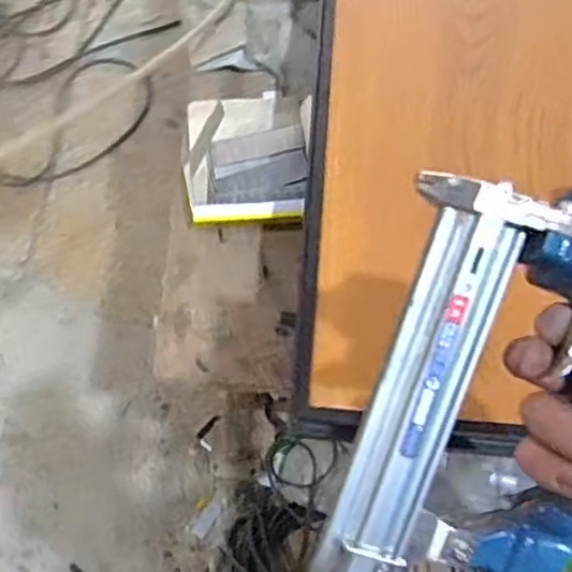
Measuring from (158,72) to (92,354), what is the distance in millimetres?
806

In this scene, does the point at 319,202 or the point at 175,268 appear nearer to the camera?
the point at 319,202

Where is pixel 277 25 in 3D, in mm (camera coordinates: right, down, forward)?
(-15, -280, 835)

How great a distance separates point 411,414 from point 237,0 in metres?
0.654

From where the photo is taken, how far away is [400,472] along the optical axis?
0.313m

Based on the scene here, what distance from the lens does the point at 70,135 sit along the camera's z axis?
188.5cm

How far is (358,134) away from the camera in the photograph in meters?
0.653

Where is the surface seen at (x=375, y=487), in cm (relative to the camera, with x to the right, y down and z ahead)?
(4.1, 9.4, 31.3)

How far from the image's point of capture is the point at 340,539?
31.1 cm

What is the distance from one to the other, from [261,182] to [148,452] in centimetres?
89.8

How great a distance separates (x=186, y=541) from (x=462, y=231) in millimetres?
1240

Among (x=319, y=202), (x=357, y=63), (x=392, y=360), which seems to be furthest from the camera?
(x=357, y=63)

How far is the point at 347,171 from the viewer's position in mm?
631

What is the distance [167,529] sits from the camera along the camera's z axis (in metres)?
1.400

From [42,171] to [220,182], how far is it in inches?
48.26

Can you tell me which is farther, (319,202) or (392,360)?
(319,202)

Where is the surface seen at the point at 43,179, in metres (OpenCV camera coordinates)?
(-0.635, -0.266, 1.807)

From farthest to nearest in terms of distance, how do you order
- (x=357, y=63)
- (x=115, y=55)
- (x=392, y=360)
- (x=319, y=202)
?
(x=115, y=55) → (x=357, y=63) → (x=319, y=202) → (x=392, y=360)

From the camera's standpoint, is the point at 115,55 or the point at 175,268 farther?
the point at 115,55

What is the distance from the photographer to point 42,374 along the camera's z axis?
1.553m

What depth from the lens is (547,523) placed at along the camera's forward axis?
32.0cm

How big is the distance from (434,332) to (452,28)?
0.479 metres

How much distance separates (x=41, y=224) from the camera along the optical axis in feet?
5.698
